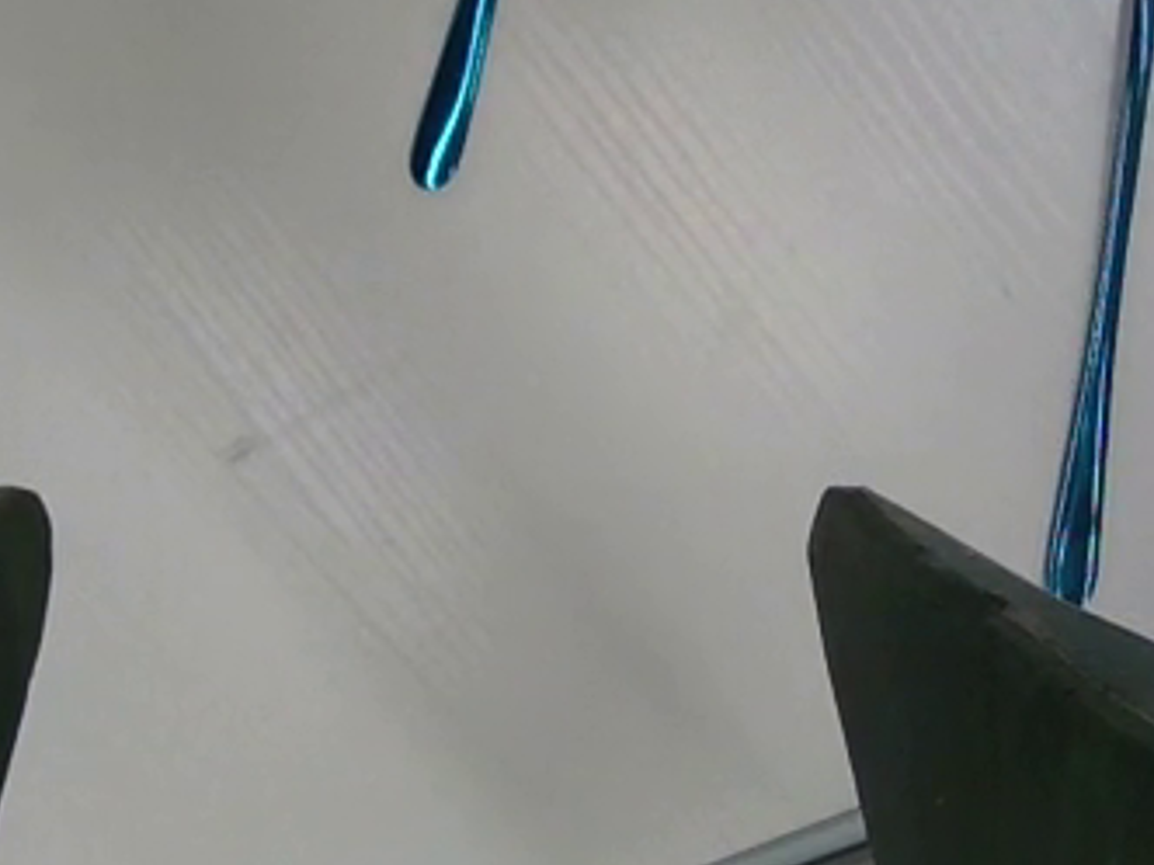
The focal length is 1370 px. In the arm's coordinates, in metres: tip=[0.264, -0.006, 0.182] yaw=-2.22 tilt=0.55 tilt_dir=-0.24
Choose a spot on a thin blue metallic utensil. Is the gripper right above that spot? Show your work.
Thin blue metallic utensil: pixel (446, 116)
Spot straight below the gripper: (613, 140)
Gap right in the image ≈ -0.037 m
Gap up in the image ≈ 0.003 m
Image right, in the arm's axes = (cos(yaw), sin(yaw)) = (cos(-2.22), sin(-2.22)) = (-0.605, -0.797)
Image up, in the arm's axes = (-sin(yaw), cos(yaw)) = (0.797, -0.605)
Move = gap right * image right + gap up * image up = -0.037 * (-0.605, -0.797) + 0.003 * (0.797, -0.605) = (0.025, 0.028) m
Goal = tip + move = (0.264, -0.006) + (0.025, 0.028) = (0.289, 0.022) m
Length of the move = sqrt(0.025^2 + 0.028^2) = 0.038 m
Lined up (within 0.02 m)? 0.038 >= 0.02, so no
